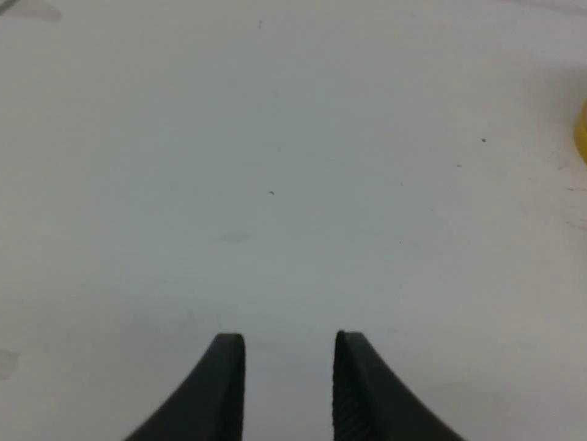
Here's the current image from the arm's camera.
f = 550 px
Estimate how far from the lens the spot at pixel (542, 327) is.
Estimated at 31.6 cm.
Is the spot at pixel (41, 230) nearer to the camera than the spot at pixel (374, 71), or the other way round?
I'd say the spot at pixel (41, 230).
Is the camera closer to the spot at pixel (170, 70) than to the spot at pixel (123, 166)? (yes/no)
No
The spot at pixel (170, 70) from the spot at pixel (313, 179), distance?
roughly 17.9 cm
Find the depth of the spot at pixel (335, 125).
44.6 cm.
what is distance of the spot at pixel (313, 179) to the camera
It's about 39.0 cm away.
